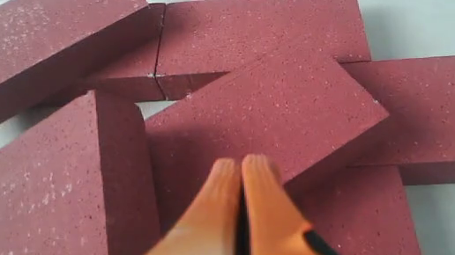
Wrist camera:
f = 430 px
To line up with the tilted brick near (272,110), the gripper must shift right.
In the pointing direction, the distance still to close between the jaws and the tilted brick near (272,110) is 9.7 in.
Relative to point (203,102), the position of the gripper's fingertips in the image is lower.
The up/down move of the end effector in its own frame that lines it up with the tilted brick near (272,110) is 3.6 in down.
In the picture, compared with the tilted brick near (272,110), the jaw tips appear lower.
